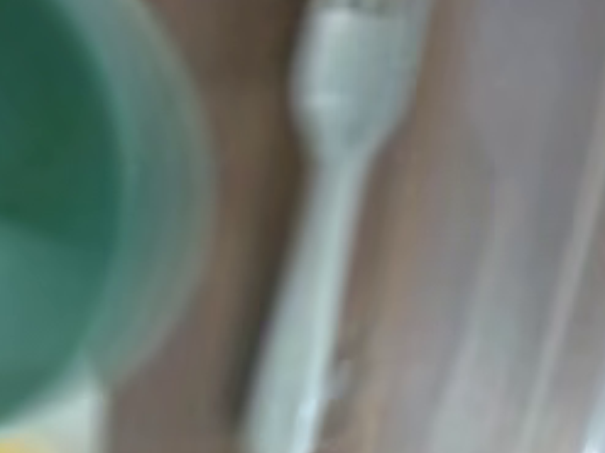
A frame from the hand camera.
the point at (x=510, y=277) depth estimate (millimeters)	232
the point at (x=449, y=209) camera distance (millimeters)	221
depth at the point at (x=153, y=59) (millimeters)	197
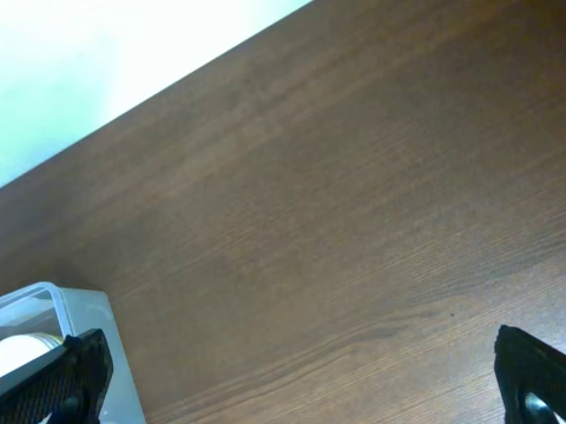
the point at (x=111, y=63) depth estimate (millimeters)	471
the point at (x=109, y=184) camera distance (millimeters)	532
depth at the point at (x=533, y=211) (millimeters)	399
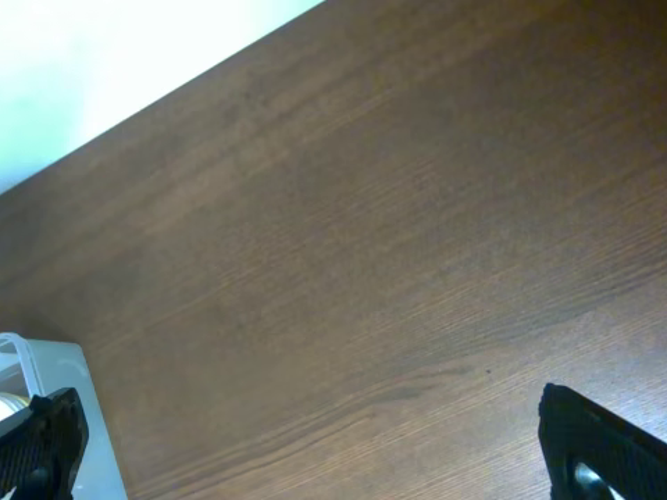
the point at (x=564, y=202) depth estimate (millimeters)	434
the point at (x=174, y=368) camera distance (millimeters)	457
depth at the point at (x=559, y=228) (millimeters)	430
